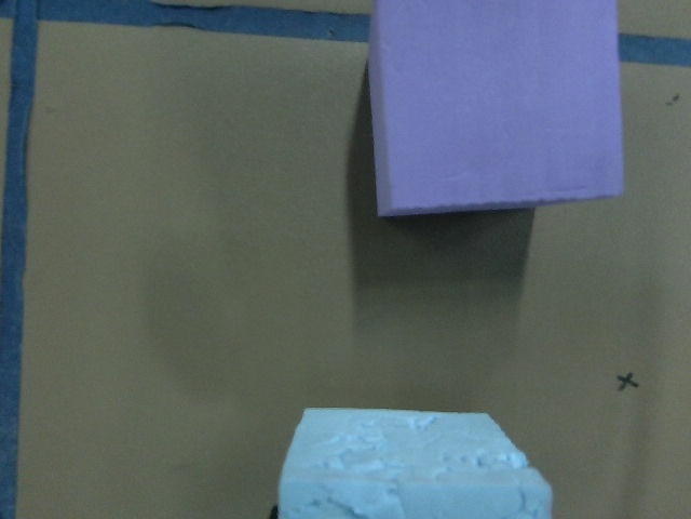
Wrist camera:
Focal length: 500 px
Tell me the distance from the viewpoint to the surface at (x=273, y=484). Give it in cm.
19.1 cm.
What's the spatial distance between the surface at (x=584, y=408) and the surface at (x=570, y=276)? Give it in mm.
51 mm.
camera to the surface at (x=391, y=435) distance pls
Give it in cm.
12.1 cm.
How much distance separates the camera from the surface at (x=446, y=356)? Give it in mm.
189 mm.
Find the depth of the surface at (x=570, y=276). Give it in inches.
7.4 in.
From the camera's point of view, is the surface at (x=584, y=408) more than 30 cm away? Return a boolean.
False
